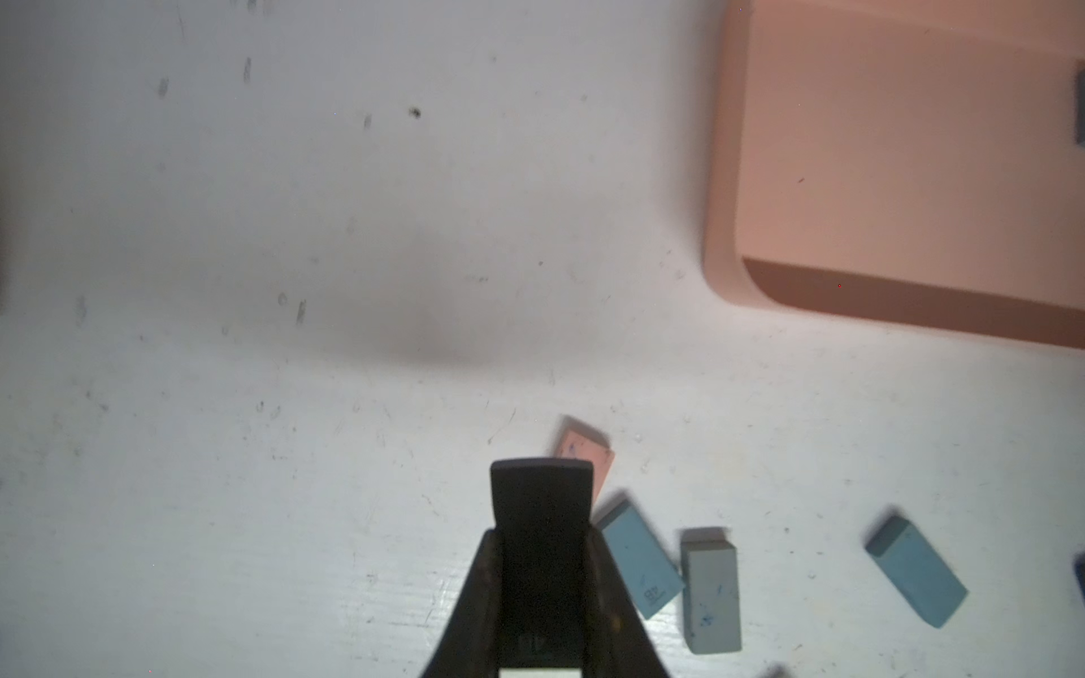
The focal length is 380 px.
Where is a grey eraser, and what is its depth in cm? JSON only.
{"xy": [711, 589], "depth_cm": 18.0}
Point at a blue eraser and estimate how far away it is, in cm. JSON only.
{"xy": [637, 557], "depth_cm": 17.8}
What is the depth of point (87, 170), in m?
0.180
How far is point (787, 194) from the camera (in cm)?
20.4
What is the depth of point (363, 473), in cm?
18.0
